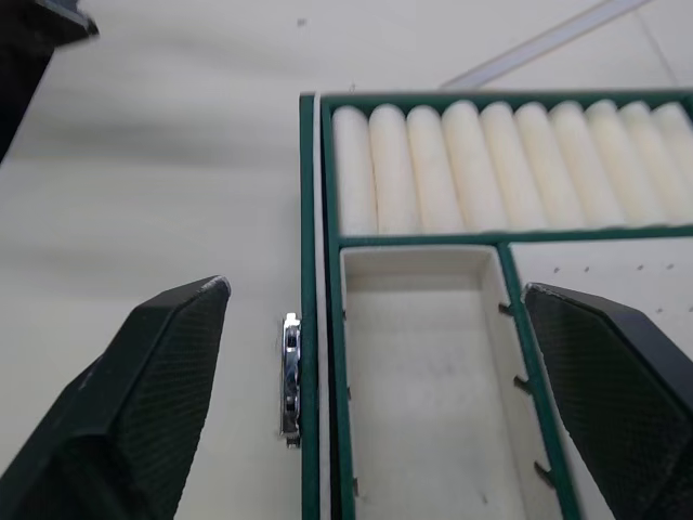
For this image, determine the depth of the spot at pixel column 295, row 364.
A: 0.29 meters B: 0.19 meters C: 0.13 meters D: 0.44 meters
C: 0.13 meters

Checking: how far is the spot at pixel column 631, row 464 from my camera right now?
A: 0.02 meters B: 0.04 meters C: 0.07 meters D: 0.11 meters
C: 0.07 meters

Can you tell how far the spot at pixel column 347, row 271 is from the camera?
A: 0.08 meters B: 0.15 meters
B: 0.15 meters

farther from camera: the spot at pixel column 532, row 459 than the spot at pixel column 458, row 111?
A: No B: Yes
A: No

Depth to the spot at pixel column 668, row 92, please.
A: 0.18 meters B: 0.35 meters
A: 0.18 meters

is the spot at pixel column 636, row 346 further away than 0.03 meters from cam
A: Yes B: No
A: Yes

